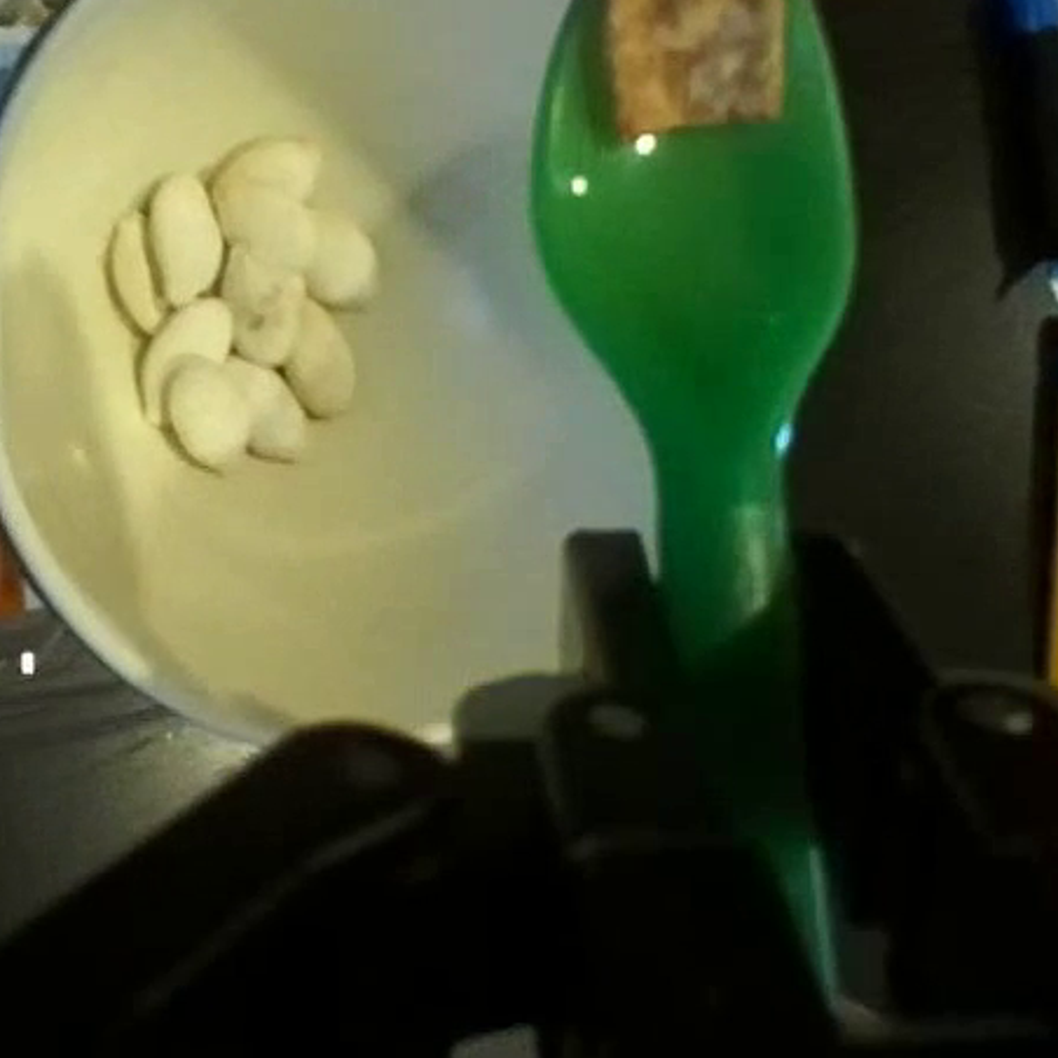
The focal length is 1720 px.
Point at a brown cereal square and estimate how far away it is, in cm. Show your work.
Pixel: (694, 26)
Opposite edges: (606, 33), (784, 23)
Apparent span = √((784 − 606)² + (33 − 23)²) = 178 px
Real span ≈ 1.7 cm
Distance = focal length × real span / apparent span = 1720 × 1.7 / 178 = 16.4 cm
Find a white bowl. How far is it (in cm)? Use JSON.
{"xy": [399, 584], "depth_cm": 26.8}
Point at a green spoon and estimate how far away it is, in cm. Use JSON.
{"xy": [686, 244], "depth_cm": 16.0}
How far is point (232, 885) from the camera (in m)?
0.11
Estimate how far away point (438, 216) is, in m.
0.27
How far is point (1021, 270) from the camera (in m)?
0.47
